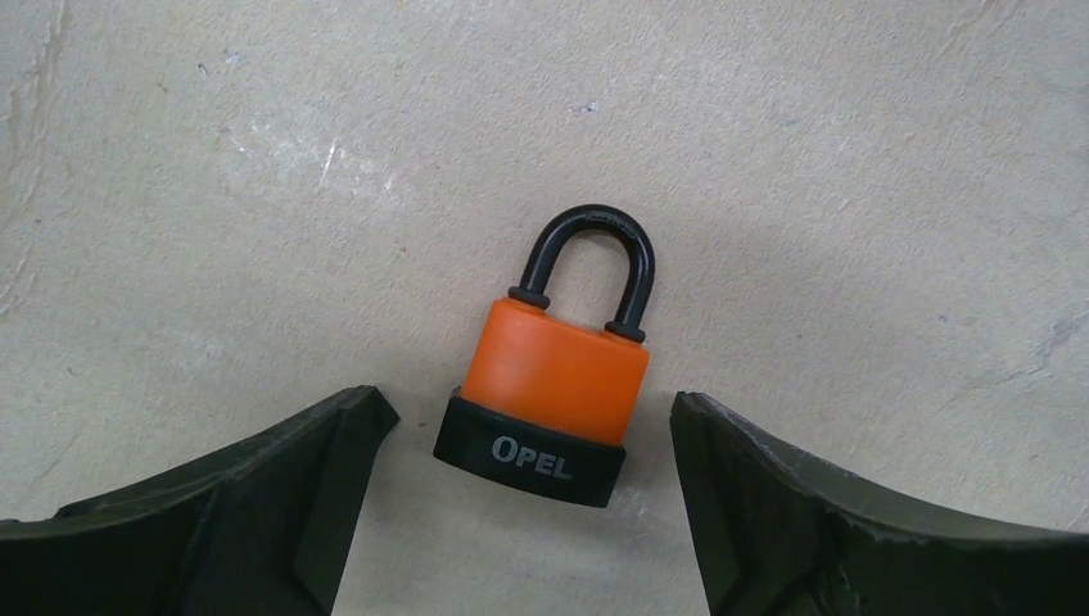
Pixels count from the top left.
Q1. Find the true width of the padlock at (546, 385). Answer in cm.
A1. Just about 4.2 centimeters.

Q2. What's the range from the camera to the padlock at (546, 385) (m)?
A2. Around 0.133 meters.

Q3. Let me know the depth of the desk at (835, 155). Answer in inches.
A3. 5.9 inches from the camera.

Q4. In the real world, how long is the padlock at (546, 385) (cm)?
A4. I'd say 7.2 centimeters.

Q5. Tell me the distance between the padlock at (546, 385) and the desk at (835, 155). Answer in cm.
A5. Close to 10.0 centimeters.

